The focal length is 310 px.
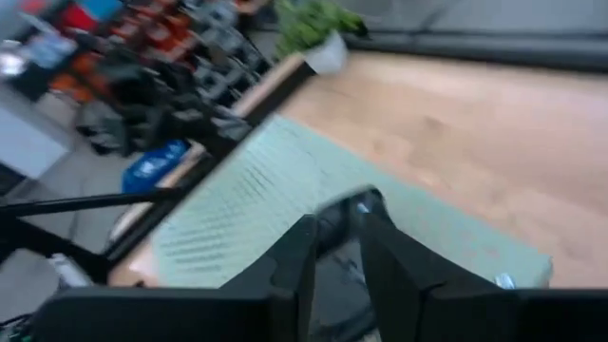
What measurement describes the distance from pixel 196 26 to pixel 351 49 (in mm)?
1691

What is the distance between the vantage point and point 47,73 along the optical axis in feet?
7.050

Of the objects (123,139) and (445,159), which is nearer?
(445,159)

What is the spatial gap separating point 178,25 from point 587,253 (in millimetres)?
2296

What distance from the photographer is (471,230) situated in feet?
0.581

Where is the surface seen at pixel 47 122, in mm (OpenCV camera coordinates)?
(-3335, -641, 3923)

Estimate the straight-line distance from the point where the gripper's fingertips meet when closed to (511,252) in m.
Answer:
0.110

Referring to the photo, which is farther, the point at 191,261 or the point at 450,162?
the point at 450,162

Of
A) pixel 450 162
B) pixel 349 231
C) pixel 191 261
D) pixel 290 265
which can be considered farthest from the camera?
pixel 450 162

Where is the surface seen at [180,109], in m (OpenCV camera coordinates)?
(-0.204, -0.101, 0.500)

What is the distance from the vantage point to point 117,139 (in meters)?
0.454

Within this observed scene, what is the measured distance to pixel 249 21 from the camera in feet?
7.346

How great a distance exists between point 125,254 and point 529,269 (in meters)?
0.755

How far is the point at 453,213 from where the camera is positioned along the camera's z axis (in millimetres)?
191

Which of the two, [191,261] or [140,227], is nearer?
[191,261]

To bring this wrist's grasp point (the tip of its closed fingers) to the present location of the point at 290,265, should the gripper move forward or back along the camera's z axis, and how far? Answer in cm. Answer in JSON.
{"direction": "back", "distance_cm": 4.2}

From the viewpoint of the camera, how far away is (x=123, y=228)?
748mm

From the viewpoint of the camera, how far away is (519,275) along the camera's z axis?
0.149 meters

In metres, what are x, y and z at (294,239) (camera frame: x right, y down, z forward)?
(-0.003, 0.018, 0.081)

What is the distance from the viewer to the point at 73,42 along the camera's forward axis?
2.124 m

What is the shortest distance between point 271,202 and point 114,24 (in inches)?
85.88

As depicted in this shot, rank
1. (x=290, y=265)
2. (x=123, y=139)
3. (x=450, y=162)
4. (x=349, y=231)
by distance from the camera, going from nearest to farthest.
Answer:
(x=290, y=265) < (x=349, y=231) < (x=450, y=162) < (x=123, y=139)

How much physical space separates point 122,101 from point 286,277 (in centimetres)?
50.4

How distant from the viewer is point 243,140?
710mm

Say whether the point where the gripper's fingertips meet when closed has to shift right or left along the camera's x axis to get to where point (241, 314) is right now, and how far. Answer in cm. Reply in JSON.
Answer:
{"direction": "left", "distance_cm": 1.8}

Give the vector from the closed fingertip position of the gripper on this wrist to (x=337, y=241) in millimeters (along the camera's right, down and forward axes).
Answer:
(9, 25, 84)

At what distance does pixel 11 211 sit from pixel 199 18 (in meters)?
1.809
